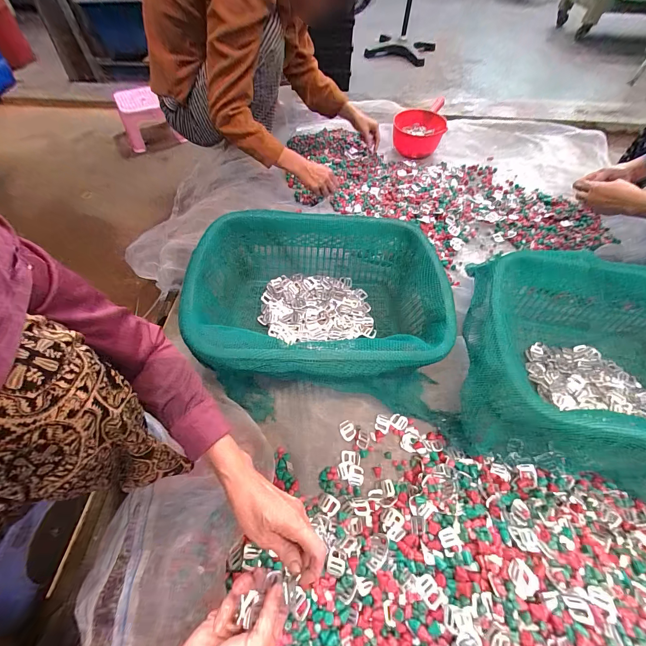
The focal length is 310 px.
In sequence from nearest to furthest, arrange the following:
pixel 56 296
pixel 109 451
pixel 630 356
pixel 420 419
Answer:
pixel 56 296, pixel 109 451, pixel 420 419, pixel 630 356

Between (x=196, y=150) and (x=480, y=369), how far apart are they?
122.5 cm

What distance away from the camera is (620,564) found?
43.5cm

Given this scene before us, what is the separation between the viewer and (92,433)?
226 mm

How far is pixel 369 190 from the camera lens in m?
1.031

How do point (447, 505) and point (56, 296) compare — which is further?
point (447, 505)

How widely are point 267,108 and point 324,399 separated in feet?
2.912

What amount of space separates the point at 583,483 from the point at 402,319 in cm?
42.2

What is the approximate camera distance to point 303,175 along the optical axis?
830 millimetres

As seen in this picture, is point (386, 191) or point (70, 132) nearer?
point (386, 191)

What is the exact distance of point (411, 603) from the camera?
1.352ft

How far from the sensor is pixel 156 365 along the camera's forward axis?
1.195 ft

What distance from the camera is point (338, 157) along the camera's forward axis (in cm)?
112.2

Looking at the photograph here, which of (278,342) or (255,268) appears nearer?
(278,342)

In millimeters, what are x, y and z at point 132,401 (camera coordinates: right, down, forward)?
(-181, 75, 293)

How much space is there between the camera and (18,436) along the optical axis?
176 mm

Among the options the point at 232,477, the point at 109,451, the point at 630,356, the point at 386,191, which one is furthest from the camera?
the point at 386,191

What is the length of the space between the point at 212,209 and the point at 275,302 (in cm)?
40.6

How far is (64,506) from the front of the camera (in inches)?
24.62

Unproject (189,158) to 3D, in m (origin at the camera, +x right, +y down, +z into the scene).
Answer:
(-0.515, -0.634, 1.188)

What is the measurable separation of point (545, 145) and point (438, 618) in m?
1.697

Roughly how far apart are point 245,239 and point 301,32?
0.634 metres

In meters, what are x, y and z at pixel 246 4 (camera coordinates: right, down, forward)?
(-0.152, -0.632, 0.608)
